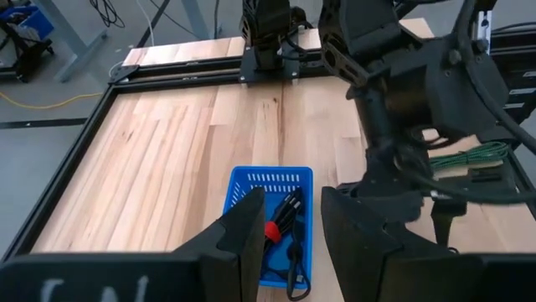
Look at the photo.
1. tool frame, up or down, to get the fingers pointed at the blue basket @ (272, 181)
down
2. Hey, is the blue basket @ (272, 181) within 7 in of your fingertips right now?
nope
